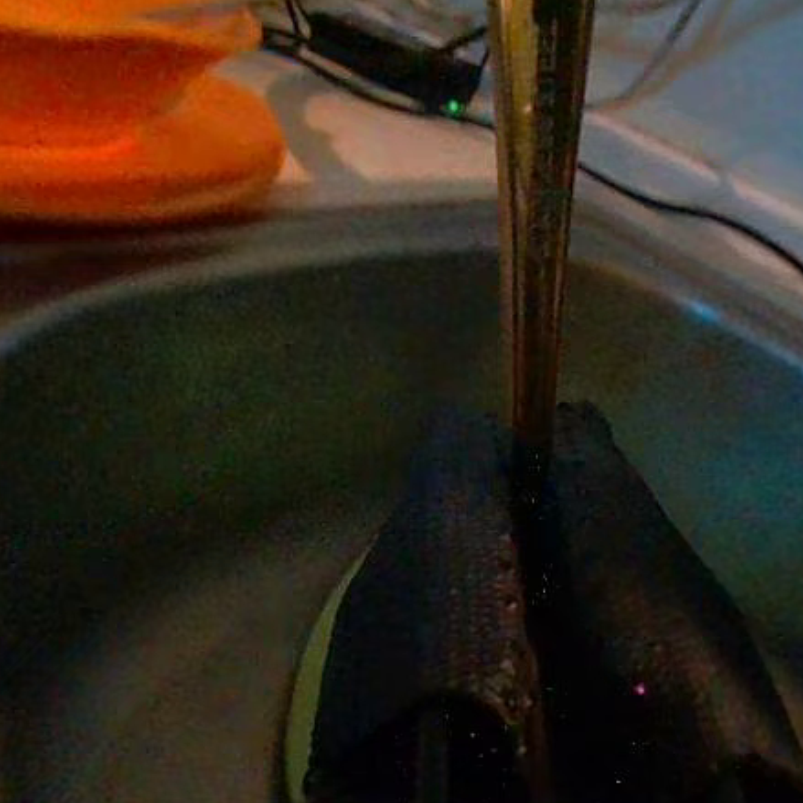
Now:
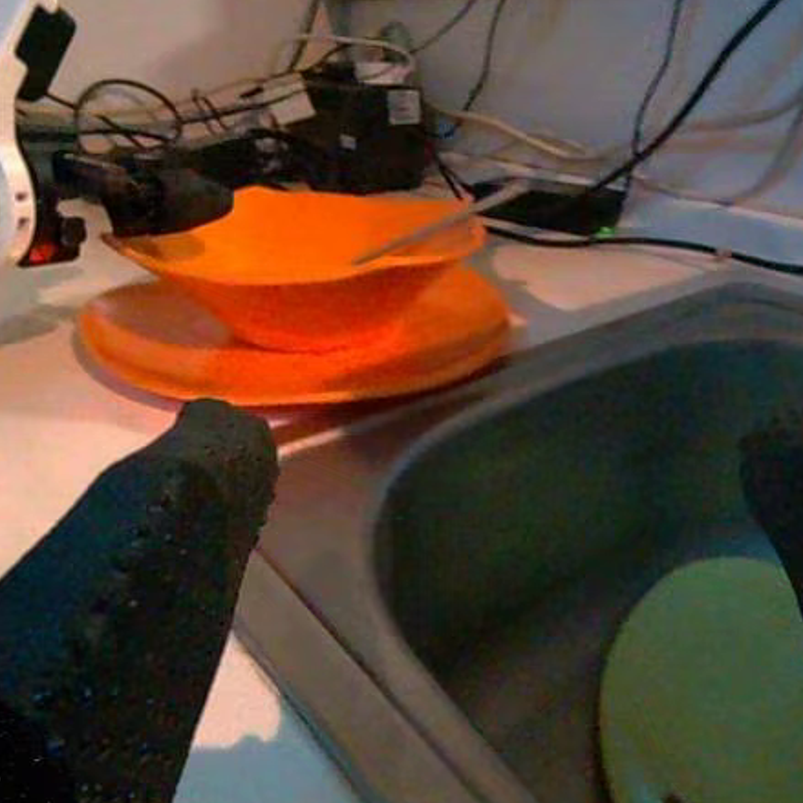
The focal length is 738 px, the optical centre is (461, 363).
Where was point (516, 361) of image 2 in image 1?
[275, 220]
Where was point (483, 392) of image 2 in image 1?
[215, 247]
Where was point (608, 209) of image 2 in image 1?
[460, 82]
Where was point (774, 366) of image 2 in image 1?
[586, 296]
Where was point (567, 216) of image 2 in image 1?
[411, 77]
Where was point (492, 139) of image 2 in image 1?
out of view
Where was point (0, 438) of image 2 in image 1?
out of view
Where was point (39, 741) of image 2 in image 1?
on the gripper
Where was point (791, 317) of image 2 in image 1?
[618, 246]
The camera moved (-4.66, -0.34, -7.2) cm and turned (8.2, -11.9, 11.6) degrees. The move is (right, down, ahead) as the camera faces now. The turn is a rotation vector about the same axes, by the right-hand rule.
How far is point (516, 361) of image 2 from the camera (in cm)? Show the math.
Match in image 1: (275, 220)
Lens distortion: small
Corrected for the turn = (275, 220) rotated by (-8.2, 11.9, -11.6) degrees = (420, 353)
Disparity in x = 420 - 516 = -96 px
Pixels from centre = 420 - 461 = -41 px
Depth = (focal length · move right - pixels from centre · move ahead) / disparity = (738 · (-4.66) - (-41) · (-7.2)) / (-96) = (-3439.08 - 295.2) / (-96) = -3734.28 / (-96) = 38.9 cm
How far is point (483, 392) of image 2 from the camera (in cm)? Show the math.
Match in image 1: (215, 247)
Lens distortion: small
Corrected for the turn = (215, 247) rotated by (-8.2, 11.9, -11.6) degrees = (370, 390)
Disparity in x = 370 - 483 = -113 px
Pixels from centre = 370 - 461 = -91 px
Depth = (focal length · move right - pixels from centre · move ahead) / disparity = (738 · (-4.66) - (-91) · (-7.2)) / (-113) = (-3439.08 - 655.2) / (-113) = -4094.28 / (-113) = 36.2 cm
